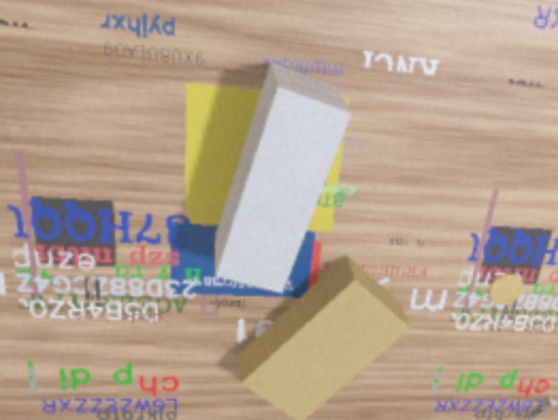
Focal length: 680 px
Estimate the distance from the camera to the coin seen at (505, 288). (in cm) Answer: 41.1 cm
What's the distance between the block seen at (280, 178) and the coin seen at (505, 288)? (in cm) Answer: 17.8 cm
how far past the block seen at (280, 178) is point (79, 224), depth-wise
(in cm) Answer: 5.6 cm
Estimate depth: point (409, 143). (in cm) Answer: 37.2 cm
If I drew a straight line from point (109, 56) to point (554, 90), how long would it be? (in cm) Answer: 22.9 cm
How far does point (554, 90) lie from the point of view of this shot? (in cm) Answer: 36.5 cm
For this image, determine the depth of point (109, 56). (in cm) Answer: 34.6 cm
